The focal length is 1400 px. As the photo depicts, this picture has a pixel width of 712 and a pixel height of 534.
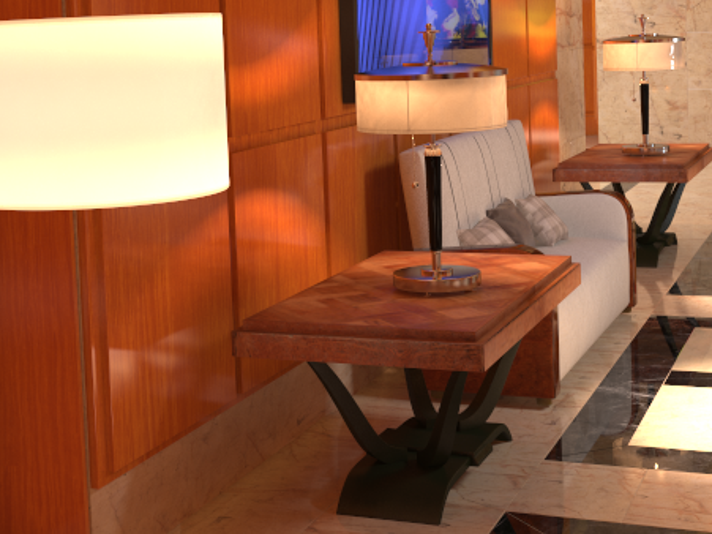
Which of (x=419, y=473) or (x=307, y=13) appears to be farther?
(x=307, y=13)

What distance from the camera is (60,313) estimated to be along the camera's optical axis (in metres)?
3.54

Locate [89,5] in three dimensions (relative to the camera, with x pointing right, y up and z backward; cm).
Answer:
(-67, 66, -345)

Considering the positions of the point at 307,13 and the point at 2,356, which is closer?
the point at 2,356

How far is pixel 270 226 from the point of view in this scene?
4.56 m

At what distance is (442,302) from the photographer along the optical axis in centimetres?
412

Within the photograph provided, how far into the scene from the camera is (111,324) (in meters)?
3.61

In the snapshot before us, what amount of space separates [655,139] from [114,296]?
12.2m

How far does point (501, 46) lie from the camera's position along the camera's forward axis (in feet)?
24.1

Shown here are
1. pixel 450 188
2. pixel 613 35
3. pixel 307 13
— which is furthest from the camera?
pixel 613 35

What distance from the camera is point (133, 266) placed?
371 cm

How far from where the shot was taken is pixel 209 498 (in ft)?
14.1

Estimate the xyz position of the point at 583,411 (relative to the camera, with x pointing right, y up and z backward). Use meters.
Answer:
(0.81, -0.51, -5.17)

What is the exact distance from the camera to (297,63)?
4739 millimetres

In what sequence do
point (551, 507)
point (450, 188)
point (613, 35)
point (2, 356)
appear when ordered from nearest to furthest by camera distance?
point (2, 356) < point (551, 507) < point (450, 188) < point (613, 35)

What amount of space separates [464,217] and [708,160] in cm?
333

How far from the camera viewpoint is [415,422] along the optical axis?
4731 mm

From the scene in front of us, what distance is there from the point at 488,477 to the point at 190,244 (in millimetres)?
1220

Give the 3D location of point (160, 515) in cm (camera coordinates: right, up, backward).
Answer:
(-55, -70, -400)

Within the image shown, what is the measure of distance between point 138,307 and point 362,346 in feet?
2.01

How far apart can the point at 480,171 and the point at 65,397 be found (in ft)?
8.99

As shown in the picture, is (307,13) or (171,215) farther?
(307,13)

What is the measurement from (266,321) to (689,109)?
38.8ft
